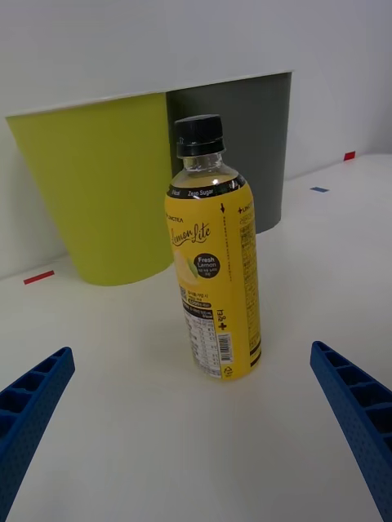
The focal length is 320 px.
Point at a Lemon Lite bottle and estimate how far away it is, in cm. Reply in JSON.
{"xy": [210, 216], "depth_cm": 20.2}
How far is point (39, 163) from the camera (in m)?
0.36
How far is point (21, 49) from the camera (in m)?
0.43
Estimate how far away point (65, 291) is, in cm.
45.0
